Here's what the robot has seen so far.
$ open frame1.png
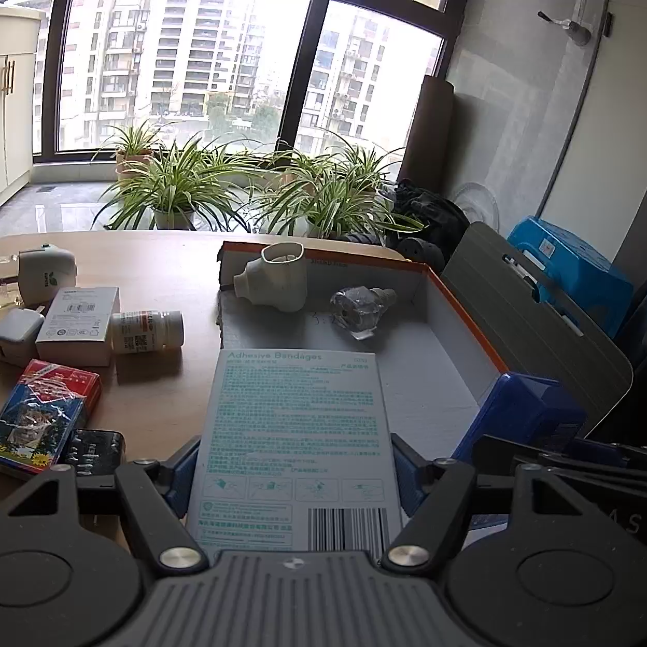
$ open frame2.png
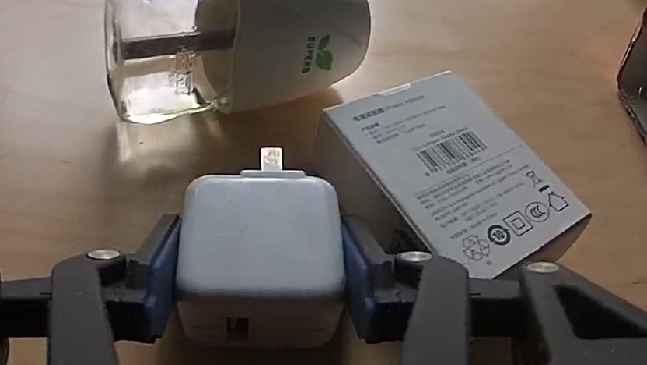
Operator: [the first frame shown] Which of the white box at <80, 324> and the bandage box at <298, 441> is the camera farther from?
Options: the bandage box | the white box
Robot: the white box
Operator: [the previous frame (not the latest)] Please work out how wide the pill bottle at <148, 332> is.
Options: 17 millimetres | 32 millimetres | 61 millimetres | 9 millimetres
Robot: 32 millimetres
